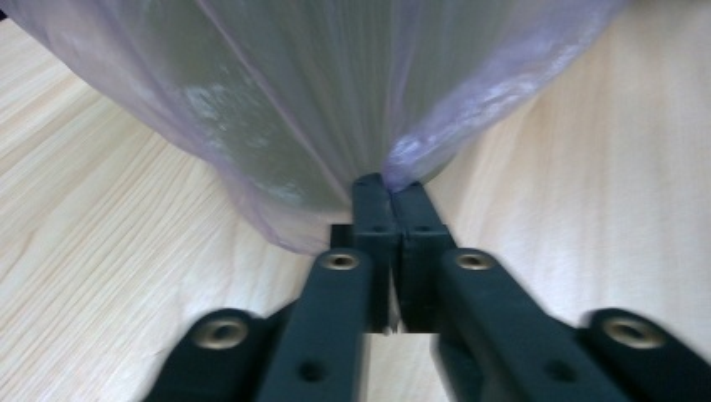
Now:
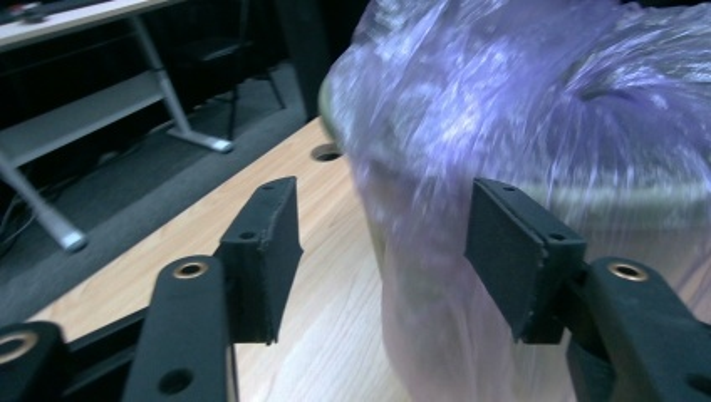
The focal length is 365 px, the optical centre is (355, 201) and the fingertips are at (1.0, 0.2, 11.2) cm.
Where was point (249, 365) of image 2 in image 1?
out of view
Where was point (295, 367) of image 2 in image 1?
[65, 219]
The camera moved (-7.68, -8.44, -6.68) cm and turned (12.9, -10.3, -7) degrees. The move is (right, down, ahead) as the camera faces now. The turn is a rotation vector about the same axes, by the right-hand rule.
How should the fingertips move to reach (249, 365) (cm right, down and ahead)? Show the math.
In image 1: out of view, so can't triangulate
Depth by eye ≈ 28.8 cm
Right of the camera ≈ -8.5 cm
Down from the camera ≈ 13.1 cm
Offset = (right, down, depth) - fingertips = (-8.5, 13.1, 28.8) - (1.0, 0.2, 11.2) = (-9.5, 12.9, 17.6) cm
Between the fingers? no
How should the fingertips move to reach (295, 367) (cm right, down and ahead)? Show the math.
In image 1: (65, 219)
Lens distortion: small
Without the rotation = (65, 219) rotated by (-12.9, 10.3, 7) degrees = (149, 268)
Shift in x = 149 - 295 = -146 px
Pixels from centre = 149 - 355 = -206 px
Depth = (focal length × move right - pixels from centre × move ahead) / shift = (365 × (-7.68) - (-206) × (-6.68)) / (-146) = (-2803.2 - 1376.08) / (-146) = -4179.28 / (-146) = 28.6 cm
Right of the camera = (x - centre x) × depth / focal length = (295 - 355) × 28.6 / 365 = -4.7 cm
Down from the camera = (y - centre y) × depth / focal length = (367 - 201) × 28.6 / 365 = 13.0 cm
Offset = (right, down, depth) - fingertips = (-4.7, 13.0, 28.6) - (1.0, 0.2, 11.2) = (-5.7, 12.8, 17.4) cm
Between the fingers? no
